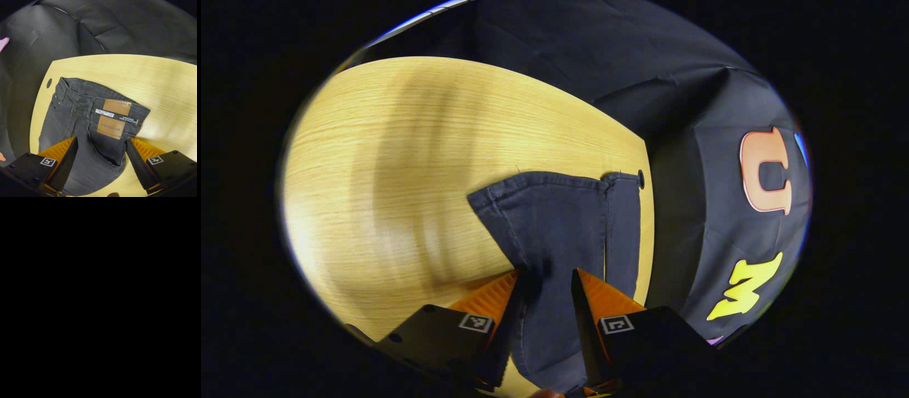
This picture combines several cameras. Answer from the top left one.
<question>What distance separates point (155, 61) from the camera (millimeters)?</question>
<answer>146 millimeters</answer>
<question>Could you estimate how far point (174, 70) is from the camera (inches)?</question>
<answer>4.8 inches</answer>
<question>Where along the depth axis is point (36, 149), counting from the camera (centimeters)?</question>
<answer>37.8 centimeters</answer>
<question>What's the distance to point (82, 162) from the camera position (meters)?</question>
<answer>0.168 meters</answer>
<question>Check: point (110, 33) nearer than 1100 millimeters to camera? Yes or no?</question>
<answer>yes</answer>
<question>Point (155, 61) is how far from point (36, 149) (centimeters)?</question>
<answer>69.7 centimeters</answer>
